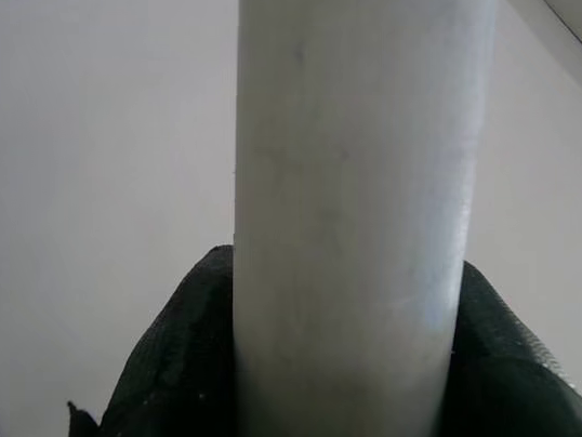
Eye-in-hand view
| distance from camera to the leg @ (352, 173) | 0.05 m |
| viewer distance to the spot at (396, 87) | 0.05 m |
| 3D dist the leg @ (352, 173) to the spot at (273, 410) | 0.03 m |
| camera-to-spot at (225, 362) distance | 0.06 m |
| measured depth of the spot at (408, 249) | 0.05 m |
